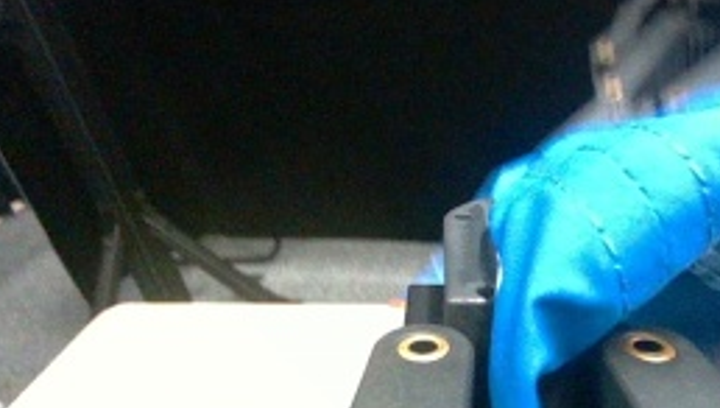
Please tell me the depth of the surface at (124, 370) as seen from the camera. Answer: approximately 55.9 cm
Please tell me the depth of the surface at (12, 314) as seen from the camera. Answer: approximately 184.9 cm
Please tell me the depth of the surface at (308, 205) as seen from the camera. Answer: approximately 171.7 cm
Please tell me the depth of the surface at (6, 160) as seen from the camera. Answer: approximately 134.4 cm
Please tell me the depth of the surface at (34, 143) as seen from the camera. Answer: approximately 137.8 cm
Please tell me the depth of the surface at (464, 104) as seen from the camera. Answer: approximately 142.4 cm
